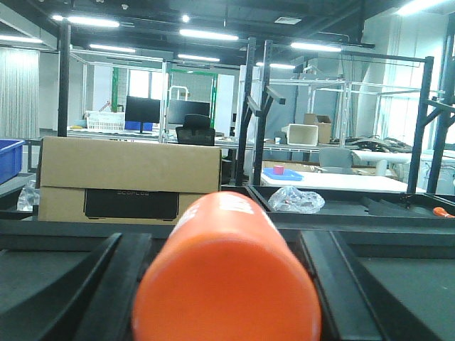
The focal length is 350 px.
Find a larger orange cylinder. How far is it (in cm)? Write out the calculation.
Pixel: (227, 285)
Edge pixels: (150, 266), (301, 266)
Span in the image = 301 - 150 = 151 px
Actual span ≈ 3.6 cm
Depth = focal length × actual span / span in the image = 350 × 3.6 / 151 = 8.3 cm
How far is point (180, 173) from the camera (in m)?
0.94
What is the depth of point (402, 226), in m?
1.28
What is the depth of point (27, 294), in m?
0.69
